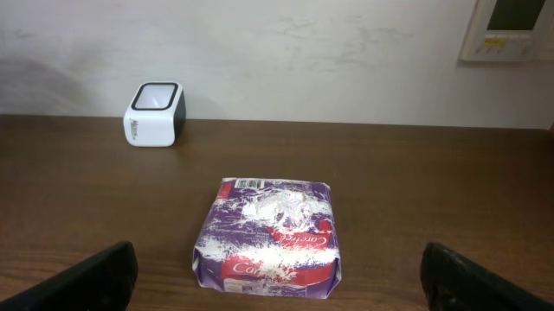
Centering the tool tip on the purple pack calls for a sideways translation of 0.8 centimetres to the left.
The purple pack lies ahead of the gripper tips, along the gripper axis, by 11.1 centimetres.
